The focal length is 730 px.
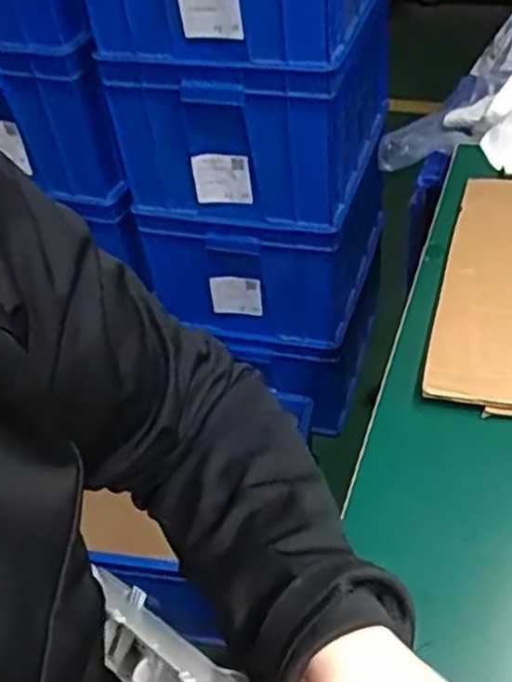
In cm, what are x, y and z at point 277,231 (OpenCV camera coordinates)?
(4.1, -19.6, 136.7)

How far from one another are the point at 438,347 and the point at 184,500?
0.365m

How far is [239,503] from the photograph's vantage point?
33.5 centimetres

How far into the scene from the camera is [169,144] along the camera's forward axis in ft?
4.338

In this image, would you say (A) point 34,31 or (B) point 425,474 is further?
(A) point 34,31

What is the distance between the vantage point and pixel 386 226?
1.823 metres

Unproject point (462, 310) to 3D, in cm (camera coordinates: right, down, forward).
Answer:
(20.2, -2.8, 70.9)

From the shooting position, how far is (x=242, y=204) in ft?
4.447

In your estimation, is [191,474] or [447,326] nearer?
[191,474]

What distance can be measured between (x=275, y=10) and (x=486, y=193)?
1.577 feet

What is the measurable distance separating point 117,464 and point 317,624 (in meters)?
0.132

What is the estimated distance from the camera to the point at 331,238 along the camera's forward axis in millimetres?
1352

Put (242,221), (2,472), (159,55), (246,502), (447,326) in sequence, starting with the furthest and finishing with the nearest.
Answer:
(242,221) > (159,55) > (447,326) > (246,502) > (2,472)

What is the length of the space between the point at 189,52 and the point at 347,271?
575mm

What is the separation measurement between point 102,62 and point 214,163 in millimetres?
236

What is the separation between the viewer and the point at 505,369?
642 millimetres

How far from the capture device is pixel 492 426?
62.2 cm

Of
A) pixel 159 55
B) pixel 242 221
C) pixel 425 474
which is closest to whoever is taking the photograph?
pixel 425 474

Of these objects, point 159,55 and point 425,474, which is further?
point 159,55

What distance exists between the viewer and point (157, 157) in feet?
4.400

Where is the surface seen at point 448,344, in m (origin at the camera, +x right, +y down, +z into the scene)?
(0.178, 0.004, 0.669)

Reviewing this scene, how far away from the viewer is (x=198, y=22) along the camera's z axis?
1172 millimetres

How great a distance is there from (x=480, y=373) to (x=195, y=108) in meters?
0.805
